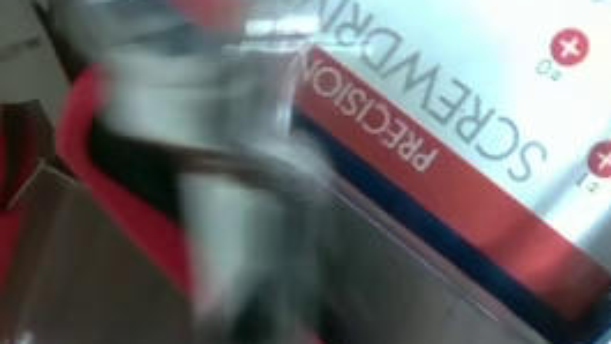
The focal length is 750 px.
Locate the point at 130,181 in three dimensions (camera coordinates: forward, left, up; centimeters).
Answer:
(8.2, 1.9, -0.1)

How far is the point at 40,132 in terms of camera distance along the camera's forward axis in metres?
0.106

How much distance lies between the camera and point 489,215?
0.082 meters

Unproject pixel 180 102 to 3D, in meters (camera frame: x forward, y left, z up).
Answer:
(0.077, 0.013, 0.007)

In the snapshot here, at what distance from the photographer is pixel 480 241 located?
0.271 ft

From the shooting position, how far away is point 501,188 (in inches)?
3.21

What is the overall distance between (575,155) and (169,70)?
0.044m

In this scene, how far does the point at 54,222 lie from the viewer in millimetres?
116

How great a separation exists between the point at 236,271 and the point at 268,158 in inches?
0.57

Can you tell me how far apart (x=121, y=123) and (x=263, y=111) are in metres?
0.015

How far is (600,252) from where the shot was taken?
0.271 ft

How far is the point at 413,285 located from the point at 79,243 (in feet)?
0.170

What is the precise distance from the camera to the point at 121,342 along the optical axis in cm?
12.1

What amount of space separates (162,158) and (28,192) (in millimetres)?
43

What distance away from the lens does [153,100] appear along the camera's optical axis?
77 mm

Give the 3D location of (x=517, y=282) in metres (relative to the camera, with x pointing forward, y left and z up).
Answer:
(0.084, -0.024, -0.013)

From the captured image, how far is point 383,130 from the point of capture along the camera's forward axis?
81mm
